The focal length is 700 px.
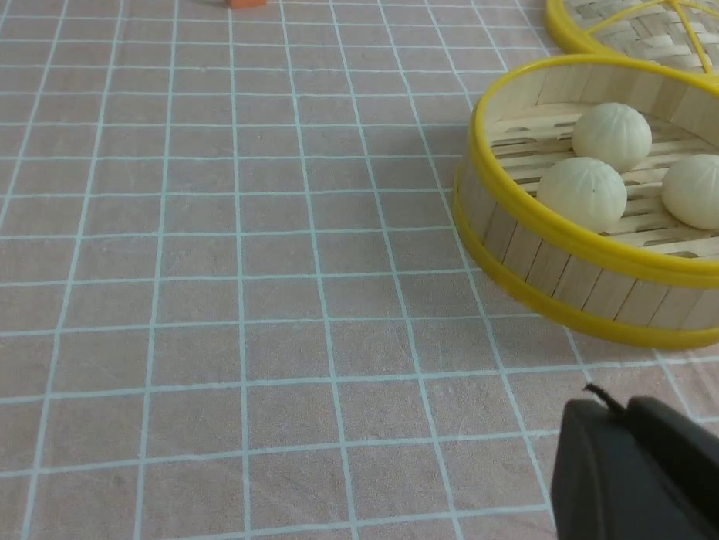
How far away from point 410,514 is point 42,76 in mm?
434

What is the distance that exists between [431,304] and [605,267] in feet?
0.326

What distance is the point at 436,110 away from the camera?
0.560 m

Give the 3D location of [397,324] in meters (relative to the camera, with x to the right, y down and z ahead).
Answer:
(0.022, 0.031, 0.403)

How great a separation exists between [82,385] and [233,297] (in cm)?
9.5

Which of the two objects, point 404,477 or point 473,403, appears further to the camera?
point 473,403

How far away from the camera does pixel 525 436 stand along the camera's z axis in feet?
1.180

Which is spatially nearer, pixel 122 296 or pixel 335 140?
pixel 122 296

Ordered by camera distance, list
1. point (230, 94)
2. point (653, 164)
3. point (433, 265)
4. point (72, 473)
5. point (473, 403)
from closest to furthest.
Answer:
point (72, 473) < point (473, 403) < point (433, 265) < point (653, 164) < point (230, 94)

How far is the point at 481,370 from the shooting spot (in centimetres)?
38.7

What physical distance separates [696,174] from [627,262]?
0.106 metres

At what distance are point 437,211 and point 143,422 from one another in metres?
0.238

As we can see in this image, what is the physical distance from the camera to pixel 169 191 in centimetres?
46.3

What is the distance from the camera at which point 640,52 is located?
0.620 m

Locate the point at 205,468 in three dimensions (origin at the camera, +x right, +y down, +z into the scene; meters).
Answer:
(-0.073, 0.094, 0.329)

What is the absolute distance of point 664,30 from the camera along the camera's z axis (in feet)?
2.098

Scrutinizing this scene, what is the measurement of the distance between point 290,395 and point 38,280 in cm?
16.4

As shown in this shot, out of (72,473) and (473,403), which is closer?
(72,473)

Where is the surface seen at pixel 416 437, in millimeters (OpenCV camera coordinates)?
(29, 85, 352)

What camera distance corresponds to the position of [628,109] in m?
0.469

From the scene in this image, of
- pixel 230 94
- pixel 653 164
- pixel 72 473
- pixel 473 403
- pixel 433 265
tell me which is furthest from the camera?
pixel 230 94

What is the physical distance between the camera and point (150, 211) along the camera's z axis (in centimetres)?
44.8

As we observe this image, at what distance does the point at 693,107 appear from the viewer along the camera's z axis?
0.511 meters
